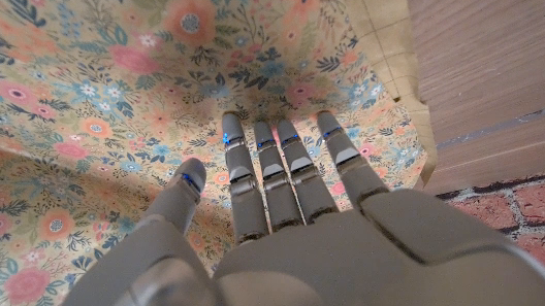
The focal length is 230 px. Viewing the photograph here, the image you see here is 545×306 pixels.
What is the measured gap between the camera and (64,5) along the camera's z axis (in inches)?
3.50

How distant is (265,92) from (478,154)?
26.5 centimetres

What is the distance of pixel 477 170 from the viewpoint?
1.025ft

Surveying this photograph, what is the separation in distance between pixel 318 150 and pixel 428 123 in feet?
0.292

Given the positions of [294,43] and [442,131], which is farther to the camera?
[442,131]

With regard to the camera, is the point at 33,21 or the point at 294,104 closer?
the point at 33,21

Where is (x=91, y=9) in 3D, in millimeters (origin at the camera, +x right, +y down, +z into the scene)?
(-75, -55, 92)

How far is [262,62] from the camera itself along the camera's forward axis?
0.414 ft

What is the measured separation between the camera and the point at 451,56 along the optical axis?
0.150 m

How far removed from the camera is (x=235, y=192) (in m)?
0.105

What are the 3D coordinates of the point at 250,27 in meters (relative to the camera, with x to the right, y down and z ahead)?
(-0.011, -0.054, 0.110)

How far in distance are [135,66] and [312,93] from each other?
10.1 centimetres

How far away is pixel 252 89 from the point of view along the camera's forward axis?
13.9 centimetres

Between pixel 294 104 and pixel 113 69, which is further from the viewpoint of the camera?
pixel 294 104

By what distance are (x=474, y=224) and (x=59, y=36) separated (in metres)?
0.162

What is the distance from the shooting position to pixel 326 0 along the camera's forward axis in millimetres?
108

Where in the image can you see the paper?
(82,113)

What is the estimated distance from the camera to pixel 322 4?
0.109 metres
